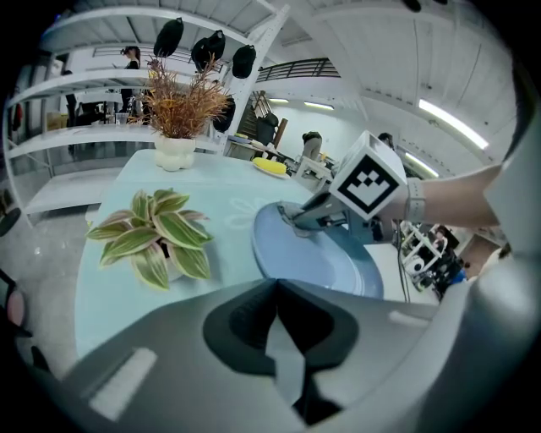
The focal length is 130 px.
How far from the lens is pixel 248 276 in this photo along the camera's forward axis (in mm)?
143

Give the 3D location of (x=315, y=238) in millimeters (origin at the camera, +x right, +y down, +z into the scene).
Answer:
(87, 46, 254)

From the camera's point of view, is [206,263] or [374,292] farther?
[374,292]

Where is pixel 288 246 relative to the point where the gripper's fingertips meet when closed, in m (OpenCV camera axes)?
(0.017, -0.002, 0.096)

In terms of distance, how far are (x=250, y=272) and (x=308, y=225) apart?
5.23 inches

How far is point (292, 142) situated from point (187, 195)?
201.19 inches

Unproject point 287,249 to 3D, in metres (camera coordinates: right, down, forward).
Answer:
(0.023, 0.055, 0.199)

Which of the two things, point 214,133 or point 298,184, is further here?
point 214,133

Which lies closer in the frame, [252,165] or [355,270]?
[355,270]

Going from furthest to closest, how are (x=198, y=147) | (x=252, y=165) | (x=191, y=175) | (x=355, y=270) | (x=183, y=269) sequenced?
(x=198, y=147) > (x=252, y=165) > (x=191, y=175) > (x=355, y=270) > (x=183, y=269)

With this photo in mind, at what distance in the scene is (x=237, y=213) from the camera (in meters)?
0.23

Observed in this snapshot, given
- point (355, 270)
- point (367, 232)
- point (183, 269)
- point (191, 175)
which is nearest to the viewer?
point (183, 269)

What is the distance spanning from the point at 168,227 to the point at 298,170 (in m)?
1.58

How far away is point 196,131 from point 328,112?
5021 mm

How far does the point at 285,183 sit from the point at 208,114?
0.37 meters

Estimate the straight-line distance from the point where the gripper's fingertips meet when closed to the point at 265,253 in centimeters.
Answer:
6.5

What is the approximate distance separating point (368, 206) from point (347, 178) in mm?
42

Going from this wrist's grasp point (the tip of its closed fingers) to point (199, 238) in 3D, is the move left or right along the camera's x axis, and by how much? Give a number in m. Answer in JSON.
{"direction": "left", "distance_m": 0.057}

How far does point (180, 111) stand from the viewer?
0.18 meters

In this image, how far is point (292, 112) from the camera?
161.96 inches

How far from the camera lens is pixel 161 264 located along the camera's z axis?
6.0 centimetres

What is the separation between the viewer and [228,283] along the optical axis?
126 mm

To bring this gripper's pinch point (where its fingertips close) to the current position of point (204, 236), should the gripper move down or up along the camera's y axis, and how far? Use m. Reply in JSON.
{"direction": "up", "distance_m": 0.040}

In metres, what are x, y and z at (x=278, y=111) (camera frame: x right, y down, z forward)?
(0.206, -4.365, 4.425)

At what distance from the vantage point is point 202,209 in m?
0.20

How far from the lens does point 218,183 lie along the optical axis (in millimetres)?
295

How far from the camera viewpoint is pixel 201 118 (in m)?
0.23
